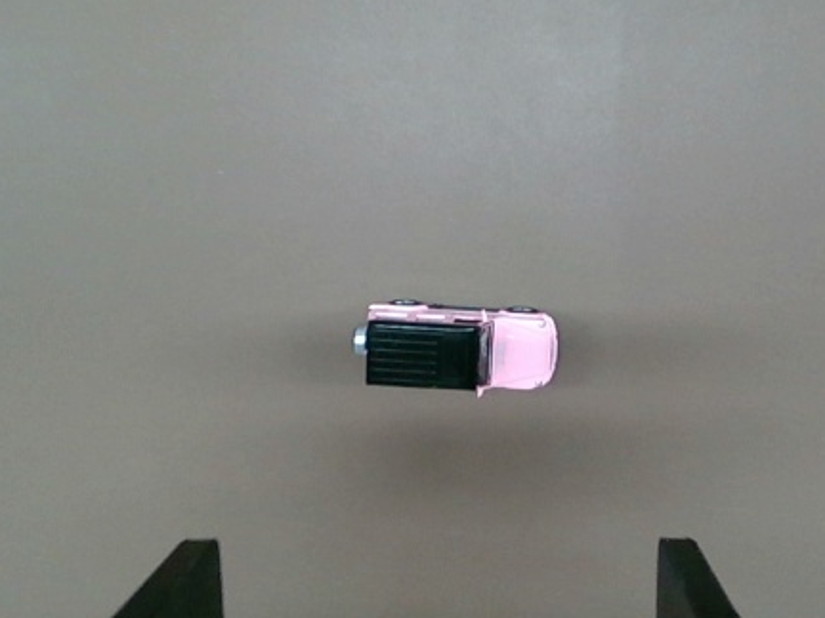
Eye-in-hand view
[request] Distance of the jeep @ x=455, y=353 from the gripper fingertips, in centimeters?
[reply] ~30.6 centimeters
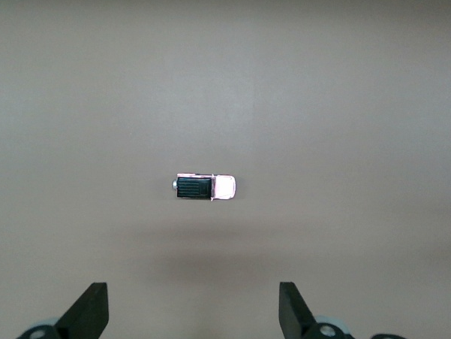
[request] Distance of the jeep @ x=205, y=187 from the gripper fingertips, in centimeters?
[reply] ~44.2 centimeters
